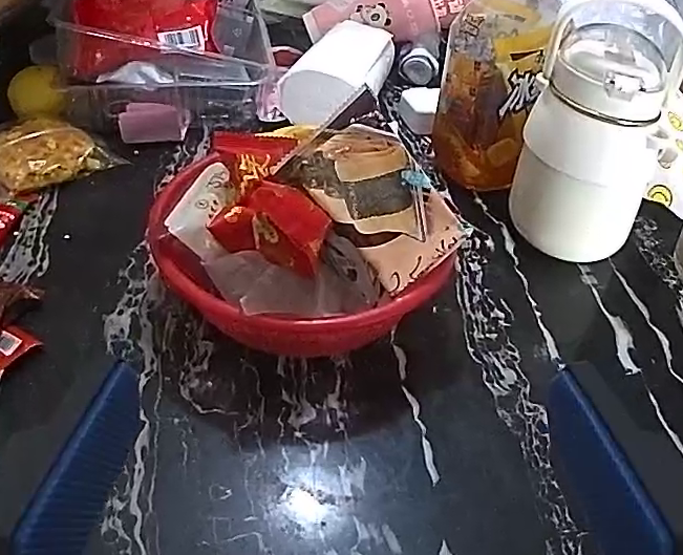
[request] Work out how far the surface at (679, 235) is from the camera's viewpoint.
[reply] The camera is 491 mm from the surface at (679, 235).
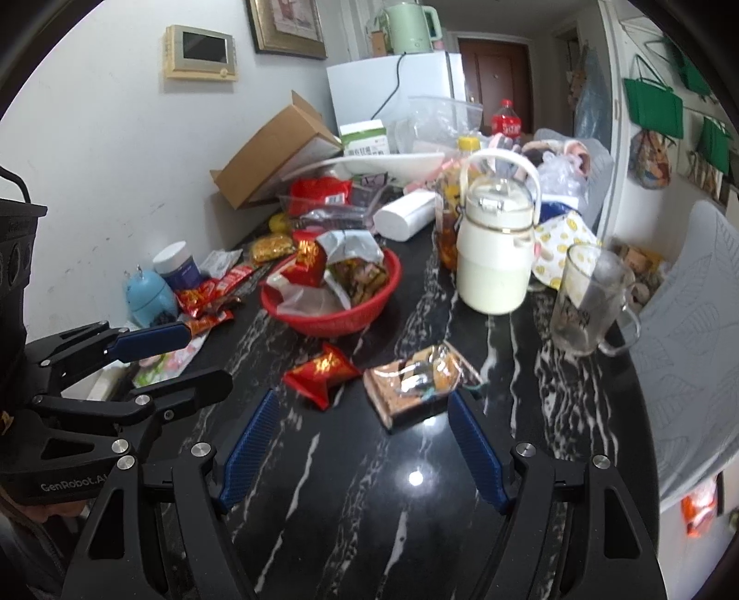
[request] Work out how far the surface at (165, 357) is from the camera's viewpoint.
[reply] The camera is 358 mm from the surface at (165, 357).
